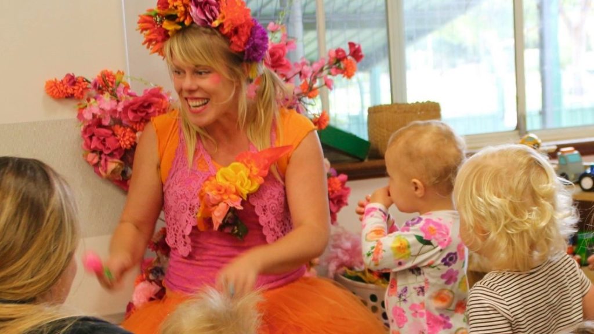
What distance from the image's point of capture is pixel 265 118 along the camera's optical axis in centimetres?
185

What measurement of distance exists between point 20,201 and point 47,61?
962mm

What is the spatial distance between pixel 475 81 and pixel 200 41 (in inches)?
68.1

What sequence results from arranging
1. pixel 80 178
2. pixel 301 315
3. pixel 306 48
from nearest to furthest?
1. pixel 301 315
2. pixel 80 178
3. pixel 306 48

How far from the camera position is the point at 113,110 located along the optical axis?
1.88m

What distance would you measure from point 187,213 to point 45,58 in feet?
1.90

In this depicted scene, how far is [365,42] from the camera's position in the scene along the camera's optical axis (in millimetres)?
2922

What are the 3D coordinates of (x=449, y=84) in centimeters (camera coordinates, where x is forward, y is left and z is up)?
(307, -67, 36)

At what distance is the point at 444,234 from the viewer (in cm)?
161

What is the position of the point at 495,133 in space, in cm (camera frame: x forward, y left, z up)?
(312, -88, 15)

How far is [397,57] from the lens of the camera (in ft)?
9.62

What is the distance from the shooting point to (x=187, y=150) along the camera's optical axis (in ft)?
6.03

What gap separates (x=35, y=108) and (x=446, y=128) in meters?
1.09

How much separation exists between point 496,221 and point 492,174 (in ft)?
0.31

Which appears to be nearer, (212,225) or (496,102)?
(212,225)

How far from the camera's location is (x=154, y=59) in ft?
7.07

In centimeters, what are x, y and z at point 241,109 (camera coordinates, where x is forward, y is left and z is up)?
(181, 14, 15)

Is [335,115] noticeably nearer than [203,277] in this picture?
No

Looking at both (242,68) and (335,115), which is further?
(335,115)

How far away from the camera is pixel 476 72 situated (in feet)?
10.2

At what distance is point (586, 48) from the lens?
10.7 ft

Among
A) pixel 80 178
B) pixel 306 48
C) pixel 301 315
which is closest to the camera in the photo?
pixel 301 315

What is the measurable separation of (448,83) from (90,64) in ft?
5.52
